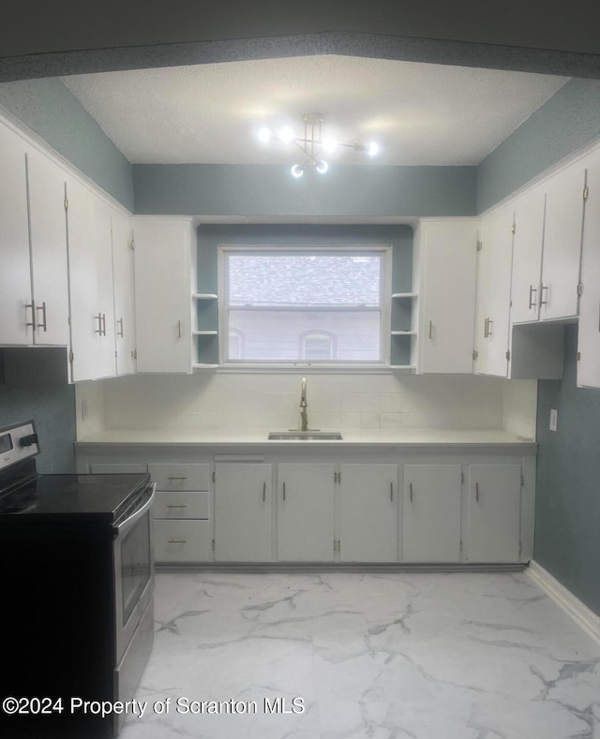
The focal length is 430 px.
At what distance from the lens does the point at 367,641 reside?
2180 mm

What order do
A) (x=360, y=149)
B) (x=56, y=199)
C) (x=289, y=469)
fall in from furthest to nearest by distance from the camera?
(x=289, y=469) → (x=360, y=149) → (x=56, y=199)

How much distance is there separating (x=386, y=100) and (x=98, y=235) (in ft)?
5.54

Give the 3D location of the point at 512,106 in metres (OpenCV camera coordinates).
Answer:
(1.10, -1.37, 2.24)

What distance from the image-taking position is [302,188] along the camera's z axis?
296 centimetres

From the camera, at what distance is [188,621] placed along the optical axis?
2324 millimetres

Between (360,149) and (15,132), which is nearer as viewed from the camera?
(15,132)

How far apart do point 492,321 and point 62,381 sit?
248 cm

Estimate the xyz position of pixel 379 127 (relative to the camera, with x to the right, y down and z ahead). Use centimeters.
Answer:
(45, -138, 246)

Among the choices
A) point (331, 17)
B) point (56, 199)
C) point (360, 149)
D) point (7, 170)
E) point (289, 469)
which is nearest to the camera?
point (331, 17)

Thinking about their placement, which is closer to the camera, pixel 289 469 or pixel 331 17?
pixel 331 17

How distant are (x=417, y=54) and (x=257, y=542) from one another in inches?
104

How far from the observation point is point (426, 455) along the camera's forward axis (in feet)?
9.25

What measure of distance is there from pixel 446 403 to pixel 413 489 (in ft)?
2.70

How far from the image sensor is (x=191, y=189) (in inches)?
116

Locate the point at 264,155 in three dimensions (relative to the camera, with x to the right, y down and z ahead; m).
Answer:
(-0.23, -1.40, 2.80)

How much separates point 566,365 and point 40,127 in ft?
9.55

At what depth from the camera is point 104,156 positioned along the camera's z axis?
251 centimetres

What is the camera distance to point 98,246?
240cm

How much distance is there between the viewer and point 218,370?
10.8ft

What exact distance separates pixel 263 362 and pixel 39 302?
1.78 meters

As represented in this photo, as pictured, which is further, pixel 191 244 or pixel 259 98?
pixel 191 244

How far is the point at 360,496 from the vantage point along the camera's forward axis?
2.81 metres
